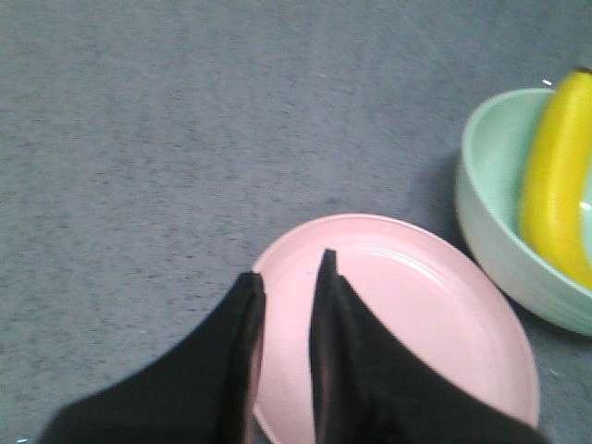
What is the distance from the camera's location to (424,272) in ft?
1.165

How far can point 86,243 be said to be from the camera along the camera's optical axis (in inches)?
13.74

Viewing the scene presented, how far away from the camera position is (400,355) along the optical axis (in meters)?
0.081

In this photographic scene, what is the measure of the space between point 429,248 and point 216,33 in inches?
13.93

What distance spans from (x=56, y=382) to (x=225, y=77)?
12.89 inches

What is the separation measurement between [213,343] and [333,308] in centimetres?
3.2

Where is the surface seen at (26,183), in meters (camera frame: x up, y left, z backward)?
(0.015, 0.223, -0.377)

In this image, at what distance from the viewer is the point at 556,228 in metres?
0.341

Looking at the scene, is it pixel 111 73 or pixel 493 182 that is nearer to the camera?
pixel 493 182

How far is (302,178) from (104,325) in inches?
7.83

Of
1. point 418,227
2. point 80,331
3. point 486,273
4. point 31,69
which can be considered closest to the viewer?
point 80,331

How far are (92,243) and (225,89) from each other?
0.698ft

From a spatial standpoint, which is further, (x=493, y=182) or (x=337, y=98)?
(x=337, y=98)

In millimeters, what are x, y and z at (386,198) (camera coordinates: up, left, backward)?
(3, -80, -407)

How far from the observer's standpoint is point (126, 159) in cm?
40.4

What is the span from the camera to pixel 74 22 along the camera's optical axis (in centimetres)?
51.6

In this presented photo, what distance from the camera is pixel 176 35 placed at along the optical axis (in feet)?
1.719

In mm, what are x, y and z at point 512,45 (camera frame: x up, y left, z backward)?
(201, -278, -589)

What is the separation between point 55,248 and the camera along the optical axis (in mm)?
344

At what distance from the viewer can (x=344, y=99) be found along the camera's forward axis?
1.603 ft

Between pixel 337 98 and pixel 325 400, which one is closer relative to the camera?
pixel 325 400

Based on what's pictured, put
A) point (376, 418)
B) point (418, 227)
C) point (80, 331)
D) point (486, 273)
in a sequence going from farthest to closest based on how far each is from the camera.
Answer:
point (418, 227), point (486, 273), point (80, 331), point (376, 418)

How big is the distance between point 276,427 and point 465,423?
0.230m
